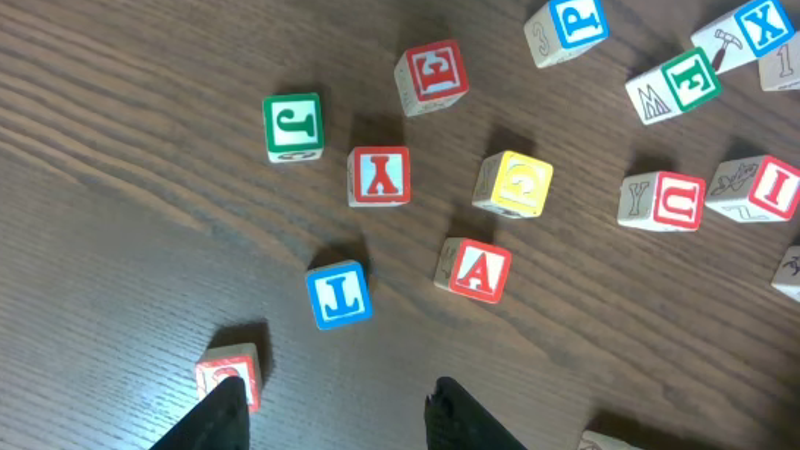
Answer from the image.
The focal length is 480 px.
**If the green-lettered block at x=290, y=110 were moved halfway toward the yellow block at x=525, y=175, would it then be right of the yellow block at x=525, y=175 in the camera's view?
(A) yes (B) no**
(B)

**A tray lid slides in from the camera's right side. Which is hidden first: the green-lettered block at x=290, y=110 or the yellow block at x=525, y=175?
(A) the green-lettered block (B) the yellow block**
(B)

